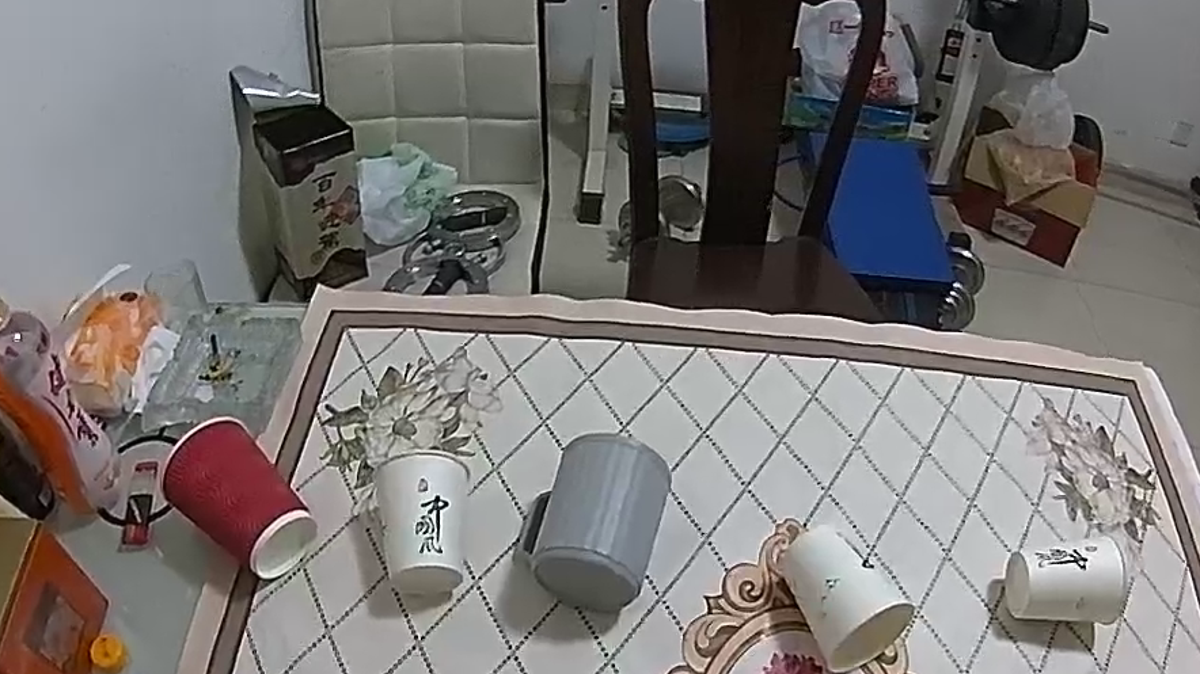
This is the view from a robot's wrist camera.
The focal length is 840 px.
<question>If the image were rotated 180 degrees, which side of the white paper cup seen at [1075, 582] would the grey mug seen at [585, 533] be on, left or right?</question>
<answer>right</answer>
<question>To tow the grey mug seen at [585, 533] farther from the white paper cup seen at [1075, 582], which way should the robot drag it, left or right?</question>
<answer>left</answer>
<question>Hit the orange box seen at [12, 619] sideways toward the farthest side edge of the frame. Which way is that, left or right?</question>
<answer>right</answer>
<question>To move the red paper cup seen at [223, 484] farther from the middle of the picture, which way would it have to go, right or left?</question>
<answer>left</answer>
